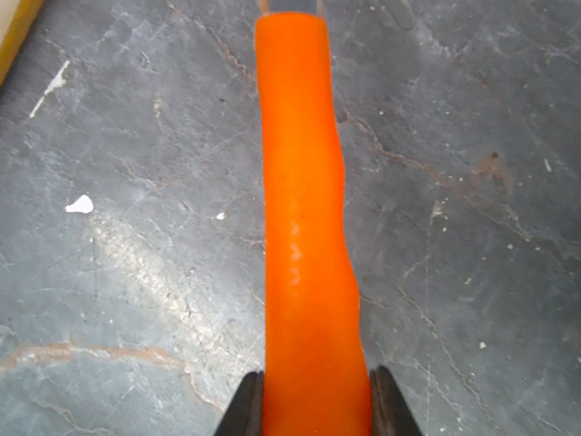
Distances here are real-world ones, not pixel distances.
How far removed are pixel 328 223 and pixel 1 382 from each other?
16.2 centimetres

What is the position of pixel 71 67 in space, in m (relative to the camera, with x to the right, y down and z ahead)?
(-0.086, -0.056, 0.144)

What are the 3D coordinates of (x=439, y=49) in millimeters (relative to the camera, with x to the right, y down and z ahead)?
(63, -67, 142)

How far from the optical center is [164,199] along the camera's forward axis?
151 mm

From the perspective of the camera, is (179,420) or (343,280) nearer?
(343,280)

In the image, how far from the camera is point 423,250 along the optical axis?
0.153 meters

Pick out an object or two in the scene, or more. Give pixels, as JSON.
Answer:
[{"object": "sickle", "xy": [300, 177]}]

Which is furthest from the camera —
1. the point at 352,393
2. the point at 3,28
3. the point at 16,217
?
the point at 16,217

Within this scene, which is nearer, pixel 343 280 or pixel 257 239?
pixel 343 280

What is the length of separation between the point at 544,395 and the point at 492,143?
0.111 metres

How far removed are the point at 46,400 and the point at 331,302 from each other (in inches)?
5.78

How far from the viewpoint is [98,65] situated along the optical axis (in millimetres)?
143

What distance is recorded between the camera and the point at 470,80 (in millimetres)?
143

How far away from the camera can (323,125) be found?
0.252 feet

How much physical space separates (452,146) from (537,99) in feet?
0.139

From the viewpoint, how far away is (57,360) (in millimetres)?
160

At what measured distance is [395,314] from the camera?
15.7 cm

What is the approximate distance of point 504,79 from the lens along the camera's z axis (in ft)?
0.469
